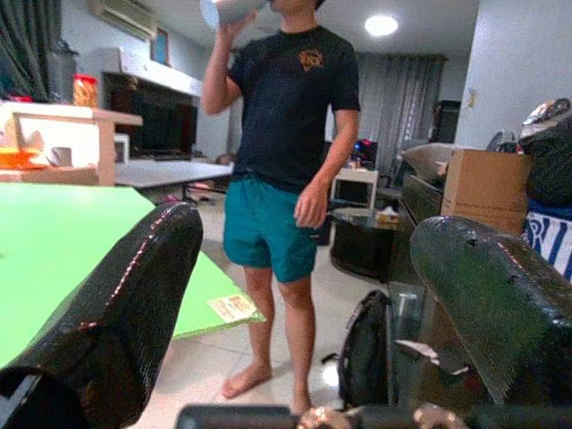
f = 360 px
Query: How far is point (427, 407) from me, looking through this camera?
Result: The camera is 0.065 meters from point (427, 407).
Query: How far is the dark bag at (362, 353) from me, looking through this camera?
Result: The camera is 1.232 meters from the dark bag at (362, 353).
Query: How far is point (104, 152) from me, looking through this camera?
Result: The camera is 1.402 meters from point (104, 152).
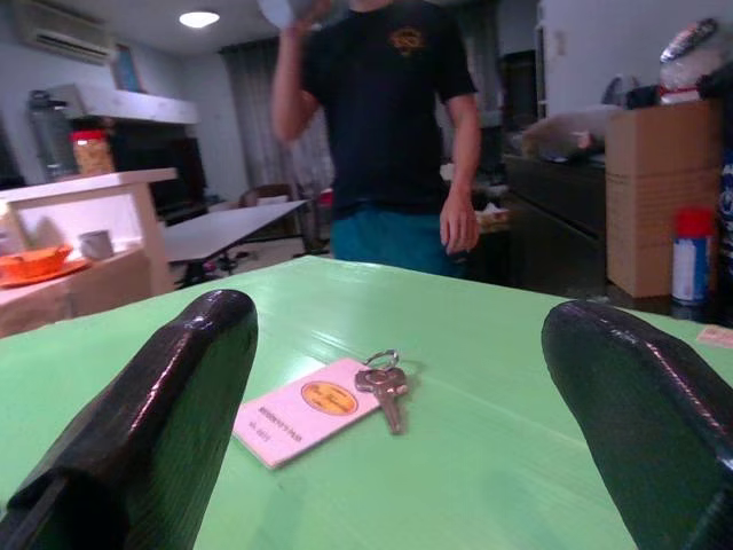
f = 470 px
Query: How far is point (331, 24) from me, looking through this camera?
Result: The camera is 1.101 meters from point (331, 24).
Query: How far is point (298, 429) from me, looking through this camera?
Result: The camera is 0.241 meters from point (298, 429).
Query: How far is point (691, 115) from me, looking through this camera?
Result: The camera is 0.880 meters from point (691, 115).
